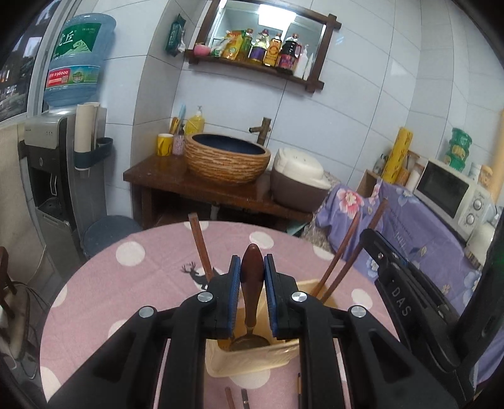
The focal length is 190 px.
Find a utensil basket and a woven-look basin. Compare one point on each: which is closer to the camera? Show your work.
Utensil basket: at (252, 359), depth ≈ 15.2 cm
Woven-look basin: at (226, 160), depth ≈ 66.6 cm
Depths: 15.2 < 66.6
Closer to the camera: utensil basket
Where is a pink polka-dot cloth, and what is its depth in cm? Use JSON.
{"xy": [126, 283], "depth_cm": 28.5}
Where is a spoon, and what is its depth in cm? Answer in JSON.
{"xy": [251, 283], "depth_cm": 11.6}
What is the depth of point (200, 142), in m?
0.840
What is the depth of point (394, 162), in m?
0.873
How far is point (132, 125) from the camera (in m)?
0.604
